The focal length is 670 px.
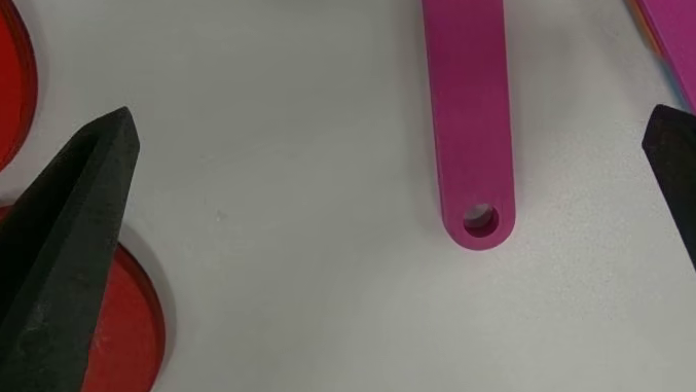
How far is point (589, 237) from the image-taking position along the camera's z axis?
17.6 cm

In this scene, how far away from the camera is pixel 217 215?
0.177m

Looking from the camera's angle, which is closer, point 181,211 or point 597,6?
point 597,6

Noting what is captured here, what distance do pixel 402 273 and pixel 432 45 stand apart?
62 mm

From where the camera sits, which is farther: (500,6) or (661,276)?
(661,276)

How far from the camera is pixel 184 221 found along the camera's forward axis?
0.178m

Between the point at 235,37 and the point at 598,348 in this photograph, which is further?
the point at 598,348

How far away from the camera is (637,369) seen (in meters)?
0.189

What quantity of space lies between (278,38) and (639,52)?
0.088m

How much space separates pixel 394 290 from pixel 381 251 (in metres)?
0.012

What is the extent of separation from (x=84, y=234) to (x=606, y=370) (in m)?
0.151

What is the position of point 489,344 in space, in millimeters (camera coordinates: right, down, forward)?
(39, 41, 187)

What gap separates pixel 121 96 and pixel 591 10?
11.8 centimetres

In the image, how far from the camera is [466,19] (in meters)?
0.151

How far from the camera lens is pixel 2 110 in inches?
6.35

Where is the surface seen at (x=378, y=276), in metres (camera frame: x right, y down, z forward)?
(0.008, 0.022, 0.182)

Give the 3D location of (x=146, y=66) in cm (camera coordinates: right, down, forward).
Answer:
(-5.0, -3.2, 16.4)

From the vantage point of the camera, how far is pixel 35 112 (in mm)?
169

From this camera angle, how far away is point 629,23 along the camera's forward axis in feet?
0.515

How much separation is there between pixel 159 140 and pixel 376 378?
0.295 feet

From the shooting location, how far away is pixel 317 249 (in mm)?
180
